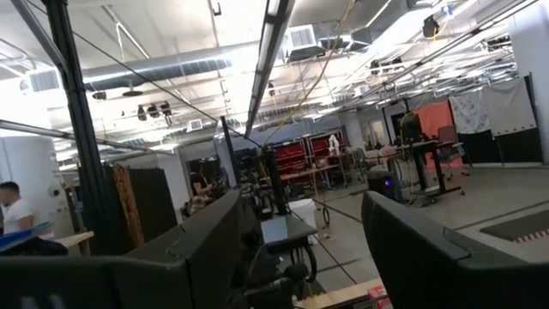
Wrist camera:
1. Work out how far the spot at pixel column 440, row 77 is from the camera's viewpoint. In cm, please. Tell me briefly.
Somewhere near 531 centimetres.
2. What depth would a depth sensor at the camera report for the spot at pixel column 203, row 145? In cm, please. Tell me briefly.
Close to 512 centimetres.
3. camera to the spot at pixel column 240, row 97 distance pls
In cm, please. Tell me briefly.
Estimated at 495 centimetres.
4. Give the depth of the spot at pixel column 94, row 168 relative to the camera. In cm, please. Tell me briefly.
It's 67 centimetres away.
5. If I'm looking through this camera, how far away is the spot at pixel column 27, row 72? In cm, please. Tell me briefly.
About 334 centimetres from the camera.
